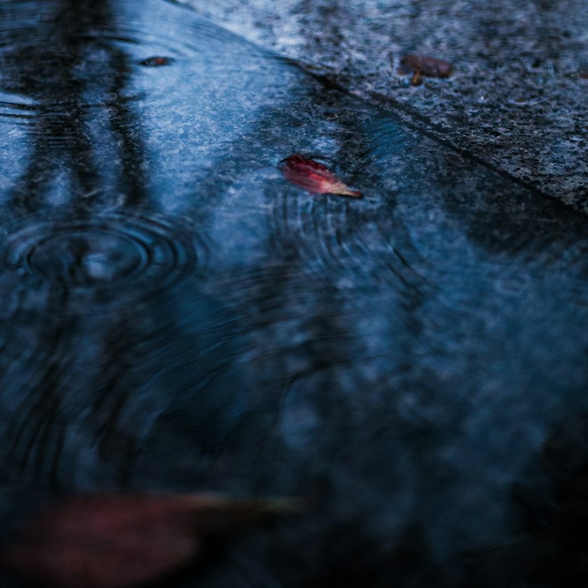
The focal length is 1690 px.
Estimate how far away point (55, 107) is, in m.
0.790
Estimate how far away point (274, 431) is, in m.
0.605
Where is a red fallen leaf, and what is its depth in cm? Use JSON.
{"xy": [314, 177], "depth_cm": 73.3}
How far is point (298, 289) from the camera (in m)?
0.666
